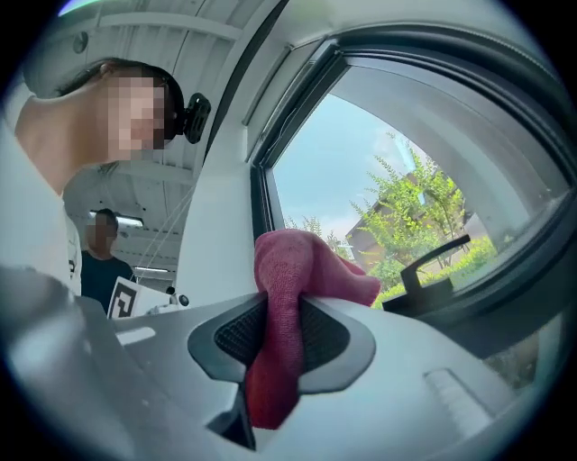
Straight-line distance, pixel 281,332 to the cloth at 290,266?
About 5.0 cm
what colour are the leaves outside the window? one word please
green
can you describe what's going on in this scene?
a gripper is holding a piece of fabric up near a window with plants and sky outside. on the left, a person wearing something strapped around their head is close to the camera, and another person in a dark top is further back. the ceiling above them is white with exposed beams.
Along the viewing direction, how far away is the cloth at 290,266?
About 10.2 cm
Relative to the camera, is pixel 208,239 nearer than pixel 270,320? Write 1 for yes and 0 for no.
0
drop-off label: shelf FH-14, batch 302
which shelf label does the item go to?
shelf FH-14
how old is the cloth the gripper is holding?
i can't tell its age from a photo.
